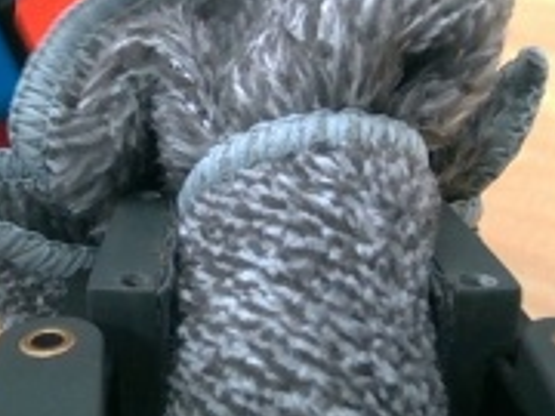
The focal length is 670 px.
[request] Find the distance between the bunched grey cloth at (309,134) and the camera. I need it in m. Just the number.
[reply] 0.083
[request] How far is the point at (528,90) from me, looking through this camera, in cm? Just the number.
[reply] 10.4
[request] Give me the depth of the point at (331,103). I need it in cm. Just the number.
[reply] 8.9
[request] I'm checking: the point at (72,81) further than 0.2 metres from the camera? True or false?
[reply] False.
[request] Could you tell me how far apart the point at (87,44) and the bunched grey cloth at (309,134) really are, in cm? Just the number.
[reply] 3.2
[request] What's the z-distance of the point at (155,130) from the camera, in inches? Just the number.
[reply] 3.6
